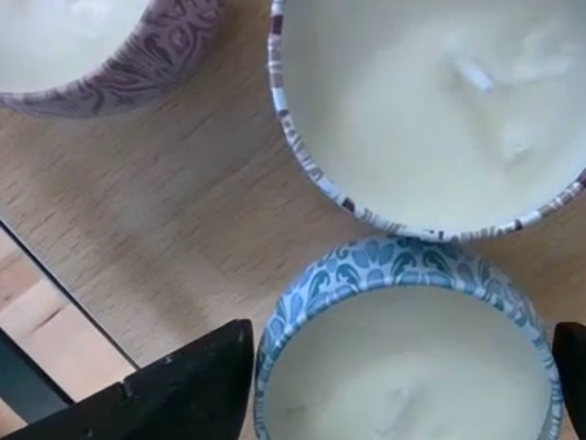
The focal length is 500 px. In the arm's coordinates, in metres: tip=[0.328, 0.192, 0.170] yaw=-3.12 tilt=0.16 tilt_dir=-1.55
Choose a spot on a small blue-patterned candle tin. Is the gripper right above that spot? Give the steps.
Small blue-patterned candle tin: pixel (401, 388)
Spot straight below the gripper: (405, 353)
Gap right in the picture ≈ -0.002 m
Gap up in the picture ≈ -0.002 m
Picture right, in the arm's axes = (cos(yaw), sin(yaw)) = (cos(-3.12), sin(-3.12)) = (-1.000, -0.022)
Picture up, in the arm's axes = (-sin(yaw), cos(yaw)) = (0.022, -1.000)
Move = gap right · picture right + gap up · picture up = -0.002 · (-1.000, -0.022) + (-0.002) · (0.022, -1.000) = (0.002, 0.002) m
Target = tip + move = (0.328, 0.192) + (0.002, 0.002) = (0.330, 0.194) m
Distance to move = √(0.002² + 0.002²) = 0.003 m
Lined up (within 0.02 m)? 0.003 < 0.02, so yes
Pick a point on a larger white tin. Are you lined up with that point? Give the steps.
Larger white tin: pixel (460, 100)
Spot straight below the gripper: (405, 353)
Gap right in the picture ≈ 0.007 m
Gap up in the picture ≈ 0.051 m
Picture right, in the arm's axes = (cos(yaw), sin(yaw)) = (cos(-3.12), sin(-3.12)) = (-1.000, -0.022)
Picture up, in the arm's axes = (-sin(yaw), cos(yaw)) = (0.022, -1.000)
Move = gap right · picture right + gap up · picture up = 0.007 · (-1.000, -0.022) + 0.051 · (0.022, -1.000) = (-0.006, -0.051) m
Target = tip + move = (0.328, 0.192) + (-0.006, -0.051) = (0.322, 0.141) m
Distance to move = √((-0.006)² + (-0.051)²) = 0.051 m
Lined up (within 0.02 m)? 0.051 ≥ 0.02, so no
